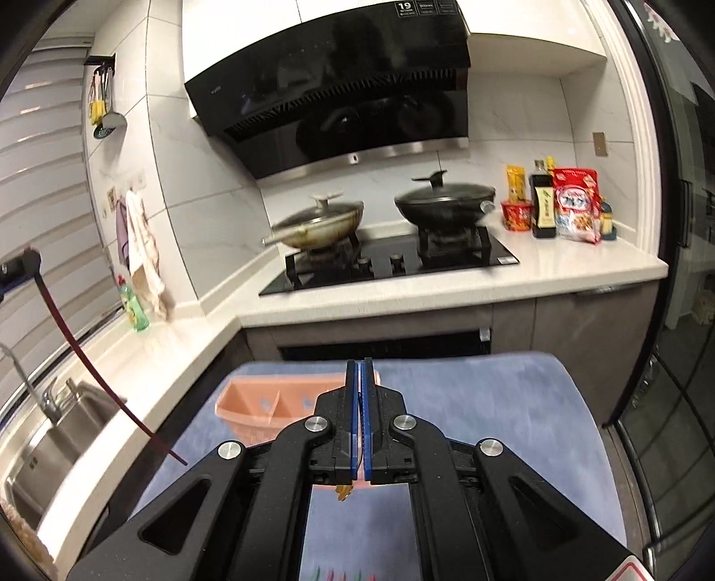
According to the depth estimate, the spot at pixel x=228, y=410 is 0.29 m from the camera.
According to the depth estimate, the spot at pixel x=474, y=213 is 0.70 m from the camera.
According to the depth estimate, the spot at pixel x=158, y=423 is 0.41 m from the camera.
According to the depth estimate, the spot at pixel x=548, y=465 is 0.24 m from the camera.
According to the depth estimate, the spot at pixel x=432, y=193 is 0.73 m from the camera.
